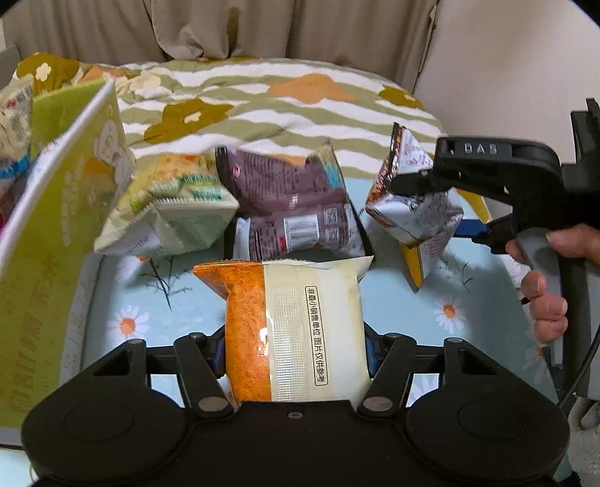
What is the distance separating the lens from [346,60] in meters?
1.044

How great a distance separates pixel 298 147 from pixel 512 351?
59.5 cm

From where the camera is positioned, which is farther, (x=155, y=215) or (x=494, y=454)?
(x=155, y=215)

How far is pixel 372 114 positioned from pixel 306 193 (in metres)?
0.723

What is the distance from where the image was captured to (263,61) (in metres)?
0.875

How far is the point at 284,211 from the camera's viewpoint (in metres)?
0.196

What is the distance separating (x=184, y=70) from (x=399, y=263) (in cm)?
100.9

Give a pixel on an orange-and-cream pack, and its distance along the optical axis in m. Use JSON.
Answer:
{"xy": [296, 322], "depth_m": 0.110}

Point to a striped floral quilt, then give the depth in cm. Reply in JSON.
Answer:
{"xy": [262, 101], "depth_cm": 69.8}

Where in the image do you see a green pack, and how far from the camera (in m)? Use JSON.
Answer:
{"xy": [172, 209], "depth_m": 0.165}

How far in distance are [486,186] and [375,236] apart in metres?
0.128

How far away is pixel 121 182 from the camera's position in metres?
0.241

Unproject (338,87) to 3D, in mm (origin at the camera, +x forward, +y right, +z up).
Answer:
(807, 146, 583)

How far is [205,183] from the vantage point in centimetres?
16.7

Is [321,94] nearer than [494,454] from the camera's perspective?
No

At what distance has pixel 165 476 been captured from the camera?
36 mm

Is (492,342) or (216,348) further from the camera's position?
(492,342)

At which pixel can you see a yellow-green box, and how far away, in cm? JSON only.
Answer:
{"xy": [56, 243], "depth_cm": 13.2}

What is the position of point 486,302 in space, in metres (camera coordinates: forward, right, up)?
(0.233, 0.193, -0.042)

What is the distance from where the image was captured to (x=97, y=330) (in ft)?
0.595

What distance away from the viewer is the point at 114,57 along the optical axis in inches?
33.82

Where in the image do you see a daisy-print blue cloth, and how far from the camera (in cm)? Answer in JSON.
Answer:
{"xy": [449, 299], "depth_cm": 23.6}

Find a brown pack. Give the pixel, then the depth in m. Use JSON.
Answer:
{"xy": [285, 194], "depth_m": 0.196}
